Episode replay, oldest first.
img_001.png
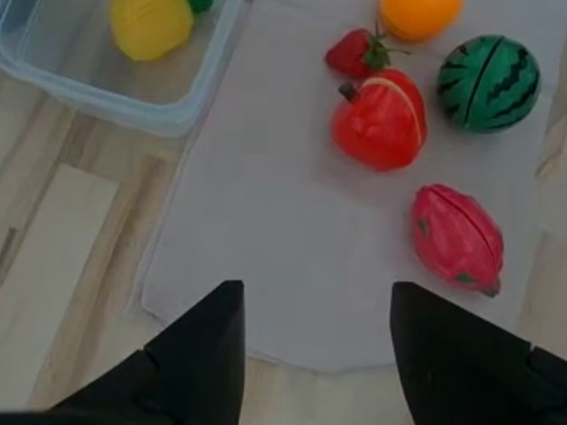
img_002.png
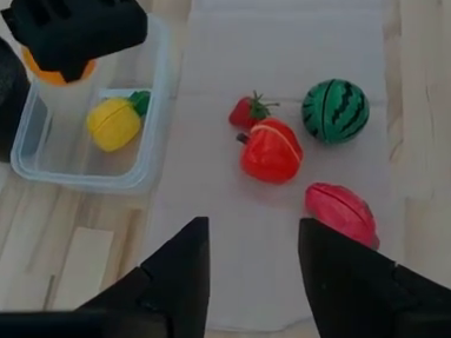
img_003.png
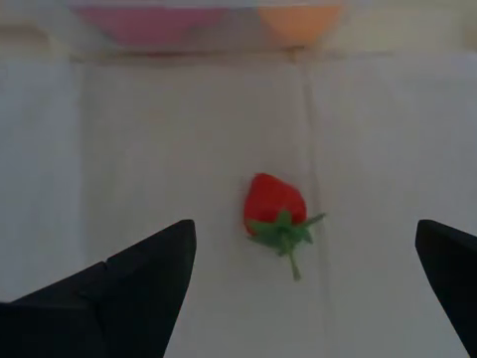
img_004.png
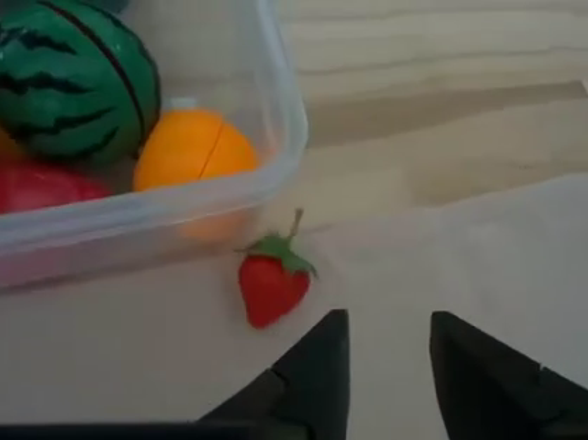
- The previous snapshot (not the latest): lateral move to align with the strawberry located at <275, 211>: Left: 1 centimetre.
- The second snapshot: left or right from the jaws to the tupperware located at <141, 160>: Left.
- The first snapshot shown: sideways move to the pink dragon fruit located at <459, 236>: Right: 10 centimetres.
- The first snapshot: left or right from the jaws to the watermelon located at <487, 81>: Right.
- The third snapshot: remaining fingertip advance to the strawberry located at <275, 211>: 4 centimetres.
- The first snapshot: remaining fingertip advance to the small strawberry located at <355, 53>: 27 centimetres.
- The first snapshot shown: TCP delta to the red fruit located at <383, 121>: Right: 6 centimetres, up: 0 centimetres, forward: 23 centimetres.
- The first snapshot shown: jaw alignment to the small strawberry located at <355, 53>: Right: 4 centimetres, up: 4 centimetres.
